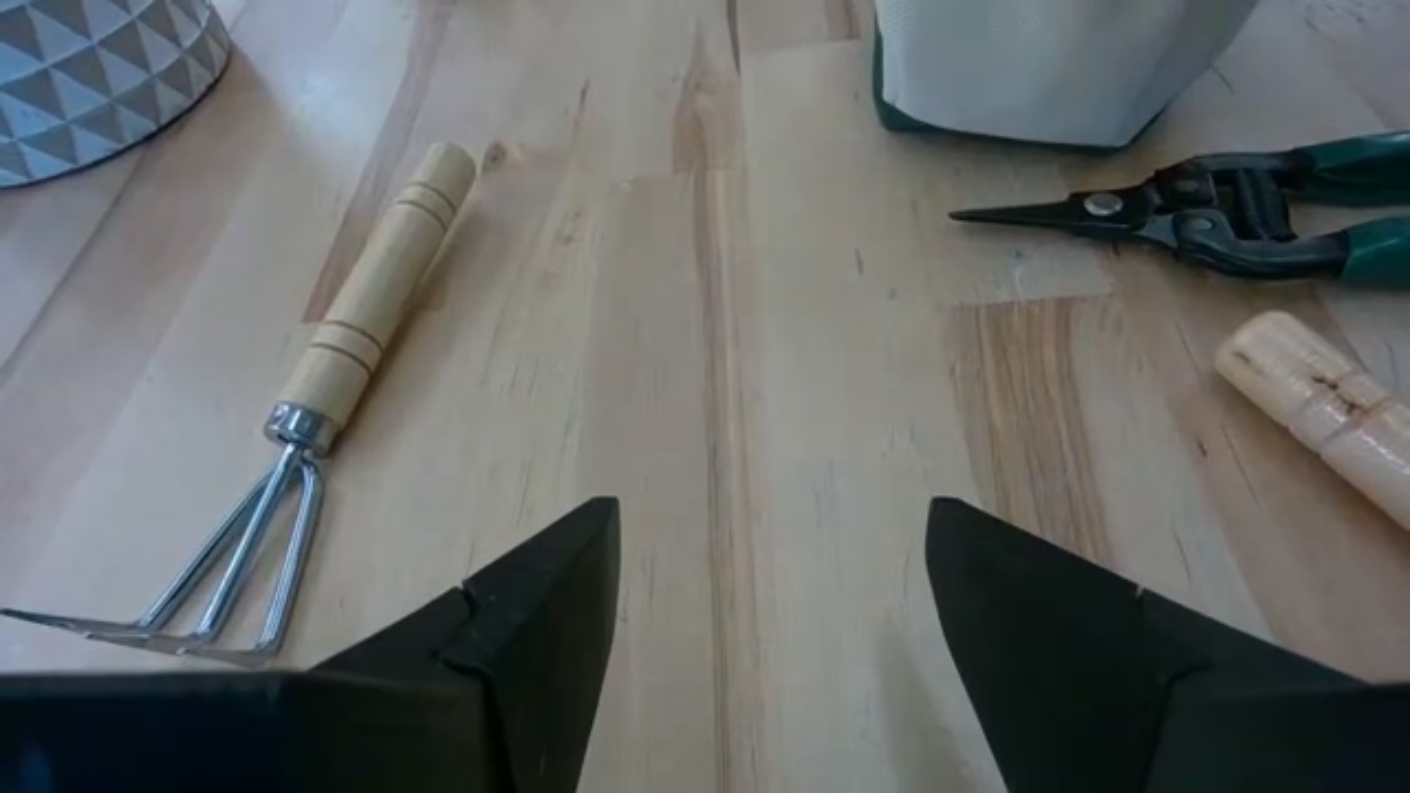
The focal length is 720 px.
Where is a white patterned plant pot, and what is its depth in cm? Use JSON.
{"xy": [111, 62], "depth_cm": 25.6}
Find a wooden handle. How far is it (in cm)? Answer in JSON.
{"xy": [1309, 386], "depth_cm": 13.8}
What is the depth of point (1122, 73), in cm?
15.7
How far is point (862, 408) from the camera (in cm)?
16.5
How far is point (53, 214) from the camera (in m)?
0.254
